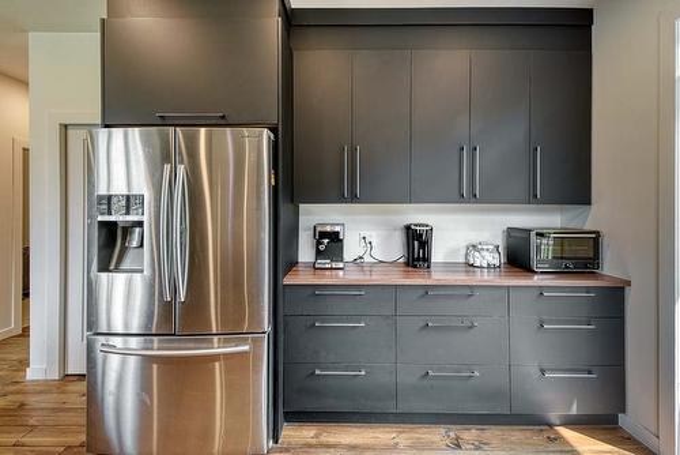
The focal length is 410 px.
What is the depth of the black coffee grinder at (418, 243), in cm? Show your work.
Edges: (418, 223), (418, 268)
Physical span: about 30.8 cm
Span in pixels = 268 - 223 = 45 px
Distance from the camera = focal length * physical span / span in pixels = 410 * 30.8 / 45 = 280.6 cm
